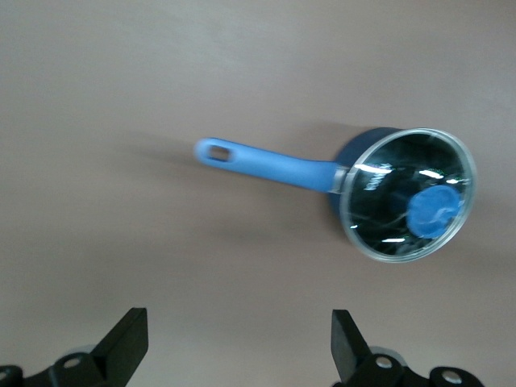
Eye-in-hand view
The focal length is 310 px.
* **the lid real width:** 17.2 cm.
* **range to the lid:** 35.5 cm.
